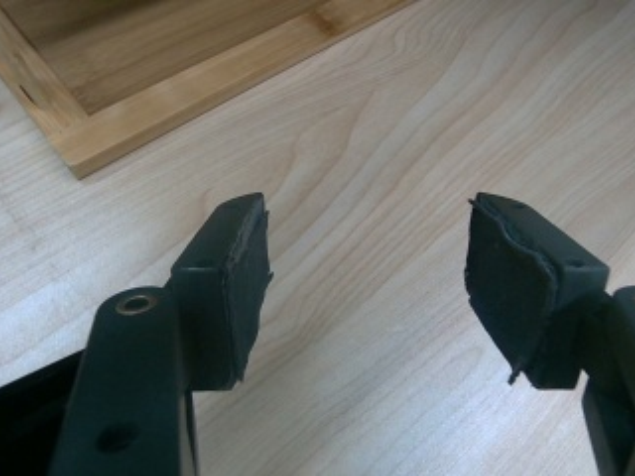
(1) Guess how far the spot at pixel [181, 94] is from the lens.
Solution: Roughly 21.1 centimeters
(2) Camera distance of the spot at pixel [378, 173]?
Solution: Roughly 21.6 centimeters
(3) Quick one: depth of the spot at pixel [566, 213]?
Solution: Roughly 21.8 centimeters
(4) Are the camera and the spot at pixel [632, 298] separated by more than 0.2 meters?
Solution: Nope
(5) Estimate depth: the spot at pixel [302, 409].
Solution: Roughly 16.7 centimeters
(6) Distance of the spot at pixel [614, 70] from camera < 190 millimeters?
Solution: Nope
